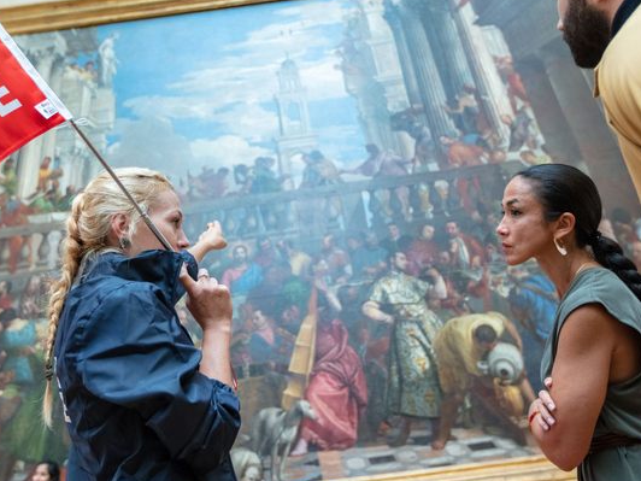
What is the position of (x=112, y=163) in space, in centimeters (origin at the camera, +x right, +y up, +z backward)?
(-208, 77, -614)

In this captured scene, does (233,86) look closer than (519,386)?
No

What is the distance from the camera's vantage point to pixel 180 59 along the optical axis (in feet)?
22.0

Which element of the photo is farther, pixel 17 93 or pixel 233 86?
pixel 233 86

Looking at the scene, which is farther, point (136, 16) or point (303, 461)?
point (136, 16)

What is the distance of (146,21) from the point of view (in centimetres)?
692

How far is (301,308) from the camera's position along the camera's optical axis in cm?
545

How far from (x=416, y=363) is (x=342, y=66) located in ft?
10.5

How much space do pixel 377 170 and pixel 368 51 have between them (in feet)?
4.81

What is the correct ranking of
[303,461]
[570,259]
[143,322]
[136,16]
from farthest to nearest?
[136,16] → [303,461] → [570,259] → [143,322]

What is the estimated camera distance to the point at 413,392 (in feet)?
16.7

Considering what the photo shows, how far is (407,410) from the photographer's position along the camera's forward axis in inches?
198

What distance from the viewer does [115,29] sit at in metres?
6.85

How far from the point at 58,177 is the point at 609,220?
5.21m

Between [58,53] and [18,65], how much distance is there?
4.86 m

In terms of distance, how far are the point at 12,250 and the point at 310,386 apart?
10.1ft

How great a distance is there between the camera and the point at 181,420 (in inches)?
59.5

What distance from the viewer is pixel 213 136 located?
20.6ft

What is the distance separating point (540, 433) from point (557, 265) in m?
0.58

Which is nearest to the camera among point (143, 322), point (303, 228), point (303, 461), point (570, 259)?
point (143, 322)

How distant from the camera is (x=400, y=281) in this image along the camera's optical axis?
216 inches

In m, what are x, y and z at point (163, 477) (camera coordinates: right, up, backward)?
(-0.39, -0.59, -1.55)

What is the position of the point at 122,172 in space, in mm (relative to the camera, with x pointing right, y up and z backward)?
(-711, 242, -2202)
